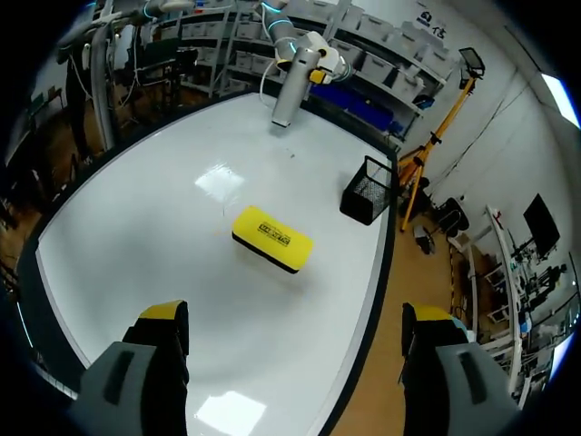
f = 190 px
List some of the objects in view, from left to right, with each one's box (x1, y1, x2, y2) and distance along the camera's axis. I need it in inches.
- white desk: [36, 94, 388, 436], 7.6 in
- gray storage bin: [228, 78, 250, 93], 76.4 in
- gray storage bin: [251, 54, 279, 76], 62.2 in
- blue storage bin: [310, 84, 355, 109], 61.8 in
- black mesh pen holder: [340, 156, 392, 225], 12.5 in
- blue storage bin: [349, 98, 393, 132], 59.5 in
- gray storage bin: [391, 72, 425, 102], 46.6 in
- yellow tripod: [399, 48, 484, 232], 62.6 in

